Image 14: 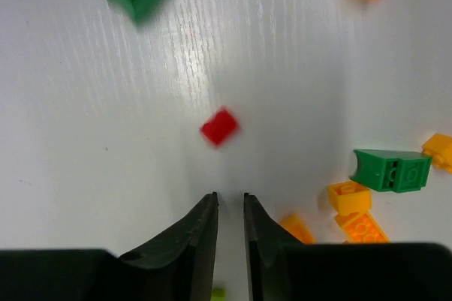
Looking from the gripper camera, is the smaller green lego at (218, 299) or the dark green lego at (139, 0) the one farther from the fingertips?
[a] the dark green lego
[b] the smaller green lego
a
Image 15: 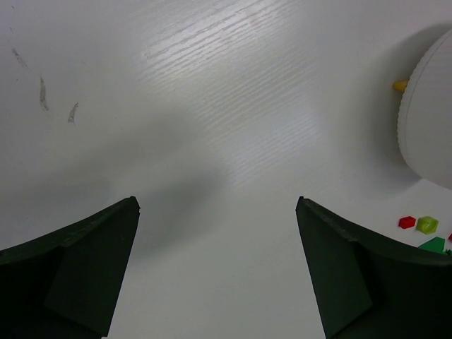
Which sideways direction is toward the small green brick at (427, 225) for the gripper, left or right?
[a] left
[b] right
b
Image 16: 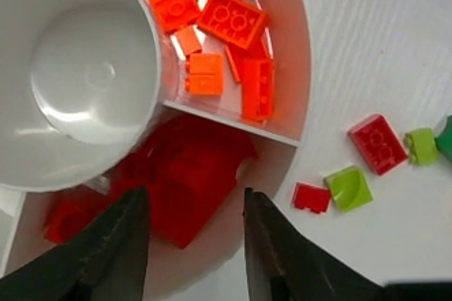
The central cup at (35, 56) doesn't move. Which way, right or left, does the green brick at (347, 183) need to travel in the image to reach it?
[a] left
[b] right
a
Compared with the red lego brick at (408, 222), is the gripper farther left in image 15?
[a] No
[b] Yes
b
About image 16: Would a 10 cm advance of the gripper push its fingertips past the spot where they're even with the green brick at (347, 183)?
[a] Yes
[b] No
a
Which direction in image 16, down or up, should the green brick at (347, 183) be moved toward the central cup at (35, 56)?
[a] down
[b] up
b
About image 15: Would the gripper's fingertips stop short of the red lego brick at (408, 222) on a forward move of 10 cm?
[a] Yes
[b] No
b
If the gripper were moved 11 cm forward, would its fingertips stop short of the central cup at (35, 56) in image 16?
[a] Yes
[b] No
b
